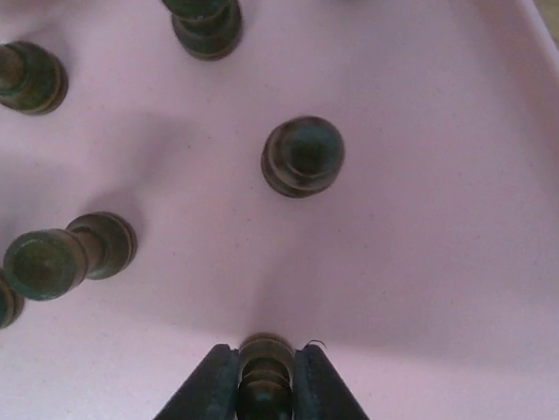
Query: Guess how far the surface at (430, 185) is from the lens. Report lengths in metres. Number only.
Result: 0.105
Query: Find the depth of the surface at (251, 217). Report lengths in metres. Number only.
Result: 0.105
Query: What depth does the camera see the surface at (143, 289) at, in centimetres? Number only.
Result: 10.6
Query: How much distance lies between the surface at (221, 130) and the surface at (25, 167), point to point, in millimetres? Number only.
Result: 51
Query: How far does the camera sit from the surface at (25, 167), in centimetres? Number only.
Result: 10.4
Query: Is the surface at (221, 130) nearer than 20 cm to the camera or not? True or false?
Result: True.
